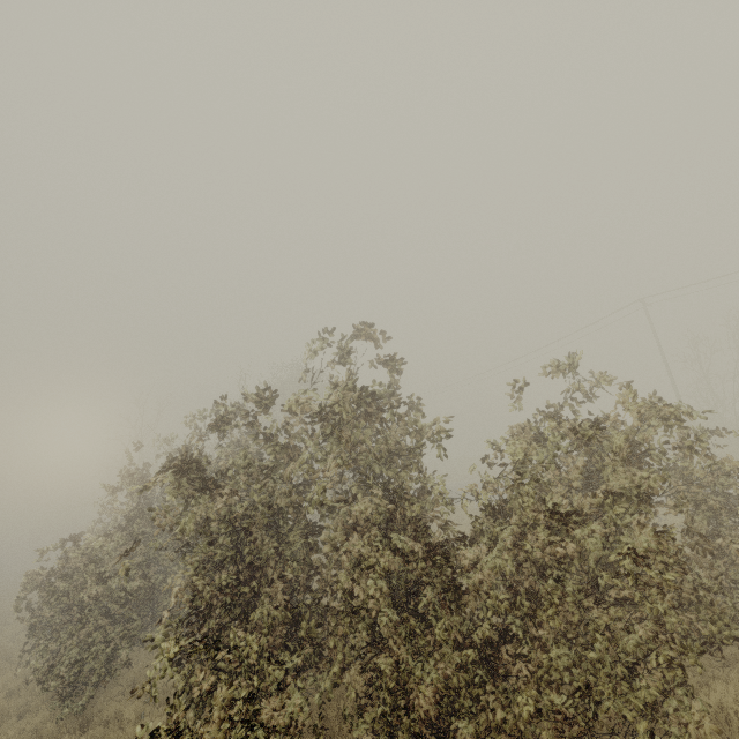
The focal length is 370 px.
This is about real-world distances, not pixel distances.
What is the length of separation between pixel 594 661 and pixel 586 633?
388 millimetres

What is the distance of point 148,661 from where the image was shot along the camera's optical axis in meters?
11.3

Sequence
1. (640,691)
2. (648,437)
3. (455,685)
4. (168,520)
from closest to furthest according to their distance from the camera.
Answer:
(640,691)
(455,685)
(648,437)
(168,520)

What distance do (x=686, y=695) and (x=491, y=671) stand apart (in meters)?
2.30

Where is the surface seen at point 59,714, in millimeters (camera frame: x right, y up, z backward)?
(-6988, -7769, -8328)

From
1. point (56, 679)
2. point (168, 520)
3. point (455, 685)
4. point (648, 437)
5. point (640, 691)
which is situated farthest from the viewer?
point (56, 679)

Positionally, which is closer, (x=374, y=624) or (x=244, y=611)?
(x=374, y=624)

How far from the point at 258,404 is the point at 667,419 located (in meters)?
7.15

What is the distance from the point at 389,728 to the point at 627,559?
415cm

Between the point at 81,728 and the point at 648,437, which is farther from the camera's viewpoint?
the point at 81,728

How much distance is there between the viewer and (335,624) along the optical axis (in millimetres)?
6289

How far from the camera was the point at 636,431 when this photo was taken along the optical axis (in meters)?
6.30

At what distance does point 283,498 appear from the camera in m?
6.83

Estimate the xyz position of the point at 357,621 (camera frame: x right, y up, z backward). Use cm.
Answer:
(-19, -390, -572)

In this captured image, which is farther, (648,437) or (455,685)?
(648,437)

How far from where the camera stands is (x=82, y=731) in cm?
892

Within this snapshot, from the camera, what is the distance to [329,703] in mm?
7008

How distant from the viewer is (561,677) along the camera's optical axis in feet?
17.2

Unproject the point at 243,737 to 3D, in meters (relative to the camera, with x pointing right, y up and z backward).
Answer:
(-1.09, -3.16, -3.18)

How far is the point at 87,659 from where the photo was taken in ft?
30.6
